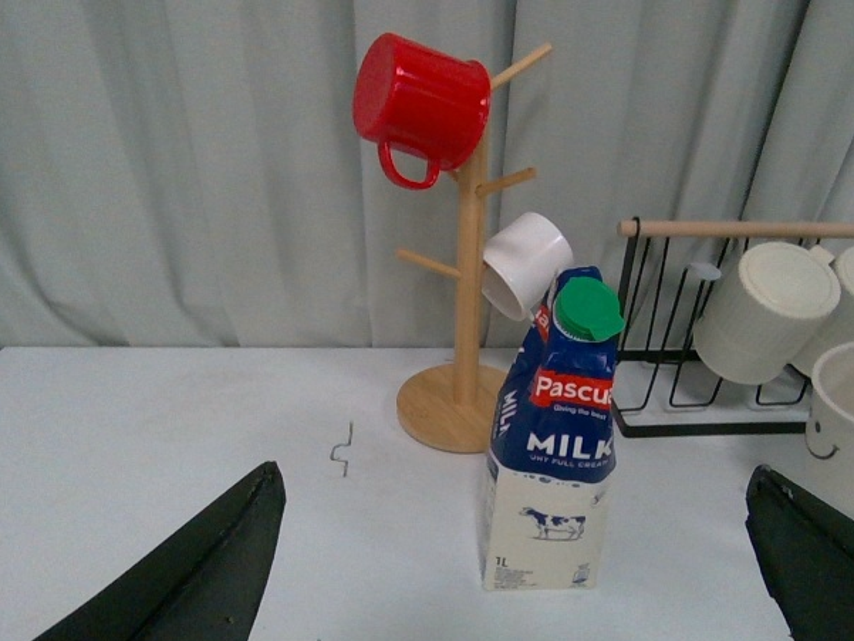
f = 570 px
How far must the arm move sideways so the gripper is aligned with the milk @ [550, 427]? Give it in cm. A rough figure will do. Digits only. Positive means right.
4
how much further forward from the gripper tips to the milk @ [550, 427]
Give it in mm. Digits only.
150
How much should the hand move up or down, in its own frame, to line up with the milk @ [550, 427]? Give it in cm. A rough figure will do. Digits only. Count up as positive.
-11
